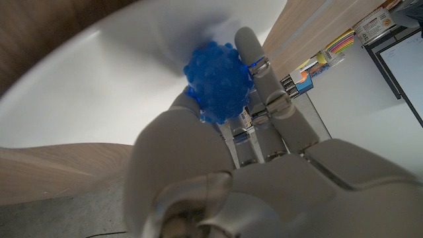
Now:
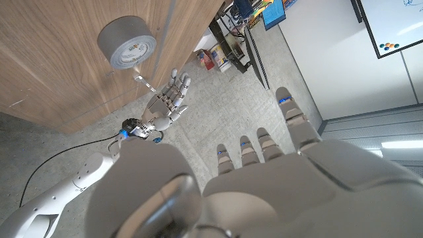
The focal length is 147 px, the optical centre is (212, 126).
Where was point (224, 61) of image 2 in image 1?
[251, 124]
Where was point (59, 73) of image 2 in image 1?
[108, 166]
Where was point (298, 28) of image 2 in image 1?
[325, 94]
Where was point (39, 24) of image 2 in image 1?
[107, 151]
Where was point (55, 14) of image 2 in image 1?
hidden
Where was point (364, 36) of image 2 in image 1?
[405, 110]
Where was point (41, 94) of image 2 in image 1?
[86, 180]
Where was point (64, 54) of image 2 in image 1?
[117, 157]
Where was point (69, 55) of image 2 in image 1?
[121, 156]
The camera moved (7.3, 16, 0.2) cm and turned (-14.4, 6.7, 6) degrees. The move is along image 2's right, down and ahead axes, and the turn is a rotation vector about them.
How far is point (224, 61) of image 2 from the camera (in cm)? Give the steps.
Match in image 1: (251, 124)
Lens distortion: small, but non-square pixels can throw off triangulation
Depth ≈ 133.3 cm
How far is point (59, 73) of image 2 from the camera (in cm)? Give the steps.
Match in image 1: (108, 166)
Lens distortion: small, but non-square pixels can throw off triangulation
Depth ≈ 38.1 cm
